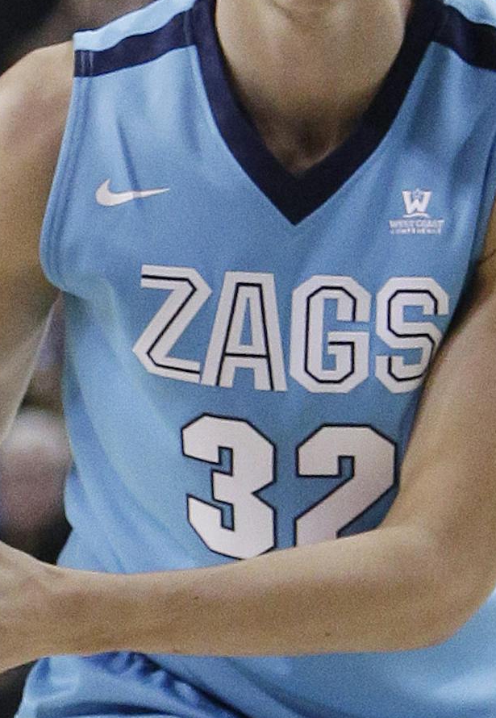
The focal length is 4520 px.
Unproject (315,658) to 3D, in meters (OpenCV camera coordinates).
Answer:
(0.08, 0.37, 5.53)

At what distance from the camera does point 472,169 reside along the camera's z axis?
5518 millimetres

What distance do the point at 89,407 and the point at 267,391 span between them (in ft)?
1.43

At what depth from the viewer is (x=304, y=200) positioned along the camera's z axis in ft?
18.2

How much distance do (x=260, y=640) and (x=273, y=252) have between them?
80cm

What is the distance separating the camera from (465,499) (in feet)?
16.6

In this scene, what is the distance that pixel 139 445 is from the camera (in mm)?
5744

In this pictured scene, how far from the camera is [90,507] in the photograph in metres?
5.95

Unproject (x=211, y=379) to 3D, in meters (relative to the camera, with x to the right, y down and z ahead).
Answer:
(-0.04, 0.03, 5.55)

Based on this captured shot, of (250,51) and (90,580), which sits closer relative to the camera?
(90,580)

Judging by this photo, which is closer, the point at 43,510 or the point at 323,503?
the point at 323,503

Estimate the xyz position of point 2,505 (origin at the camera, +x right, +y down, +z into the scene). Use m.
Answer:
(-0.76, 0.45, 13.93)

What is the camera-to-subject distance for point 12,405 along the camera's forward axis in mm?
6180

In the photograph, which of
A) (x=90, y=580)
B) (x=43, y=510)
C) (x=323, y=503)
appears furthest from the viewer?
(x=43, y=510)

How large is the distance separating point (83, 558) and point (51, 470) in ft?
25.8

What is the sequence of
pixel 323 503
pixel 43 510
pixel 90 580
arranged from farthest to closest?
pixel 43 510 → pixel 323 503 → pixel 90 580

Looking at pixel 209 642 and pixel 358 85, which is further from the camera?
pixel 358 85

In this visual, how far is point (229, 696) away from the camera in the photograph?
18.4 ft

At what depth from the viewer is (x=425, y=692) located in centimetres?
564

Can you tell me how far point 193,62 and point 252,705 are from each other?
843mm

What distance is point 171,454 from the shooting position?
567 centimetres

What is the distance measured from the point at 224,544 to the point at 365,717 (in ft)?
0.92

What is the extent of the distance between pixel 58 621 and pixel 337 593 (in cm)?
36
